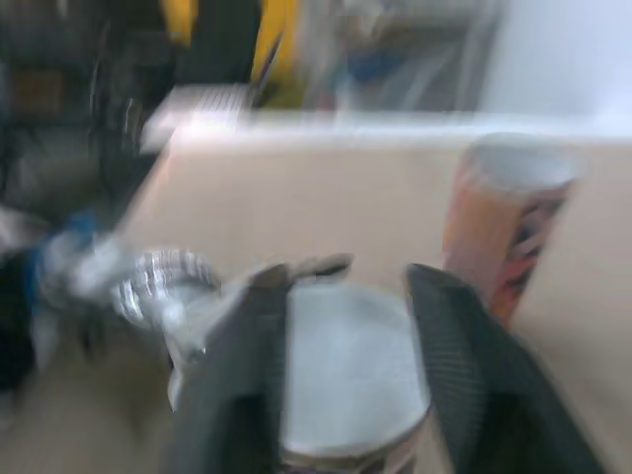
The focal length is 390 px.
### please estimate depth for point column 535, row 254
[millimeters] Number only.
237

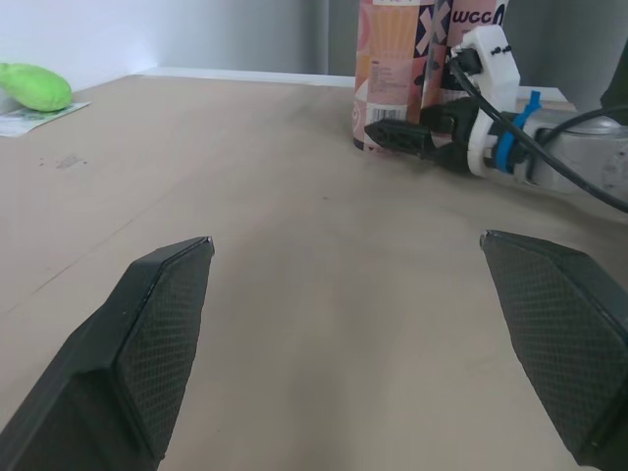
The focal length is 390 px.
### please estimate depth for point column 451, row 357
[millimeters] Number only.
191

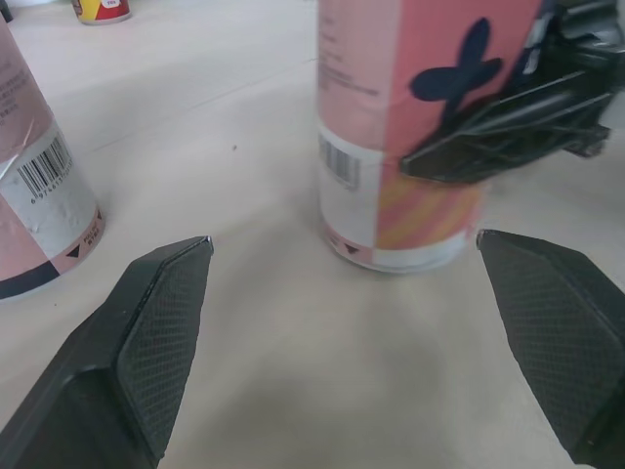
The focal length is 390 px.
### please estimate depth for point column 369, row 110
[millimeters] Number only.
113

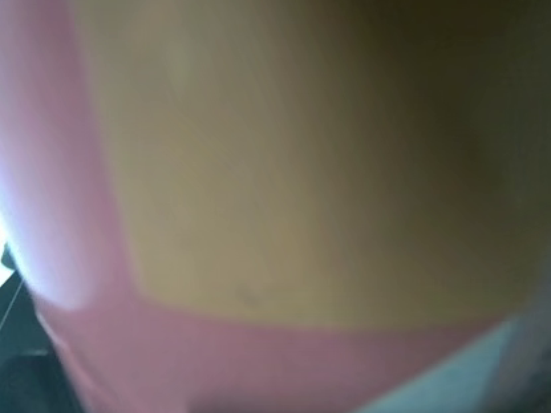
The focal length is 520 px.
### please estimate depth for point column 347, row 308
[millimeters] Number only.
50

